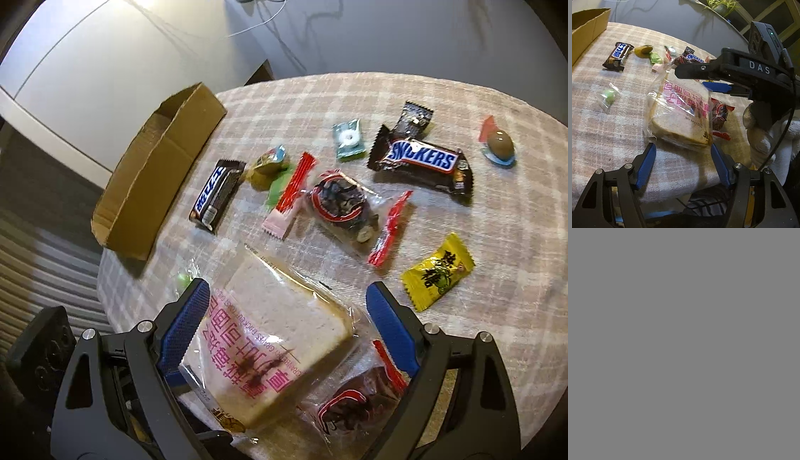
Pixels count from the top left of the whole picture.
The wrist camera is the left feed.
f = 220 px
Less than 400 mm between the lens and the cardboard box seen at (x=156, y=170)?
yes
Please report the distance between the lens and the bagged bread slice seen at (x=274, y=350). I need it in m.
about 0.105 m
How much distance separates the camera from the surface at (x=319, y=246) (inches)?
about 6.1 in
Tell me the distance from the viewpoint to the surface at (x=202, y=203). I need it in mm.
about 201 mm
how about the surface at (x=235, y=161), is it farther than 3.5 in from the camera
yes
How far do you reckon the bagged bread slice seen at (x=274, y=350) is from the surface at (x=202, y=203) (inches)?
about 6.0 in
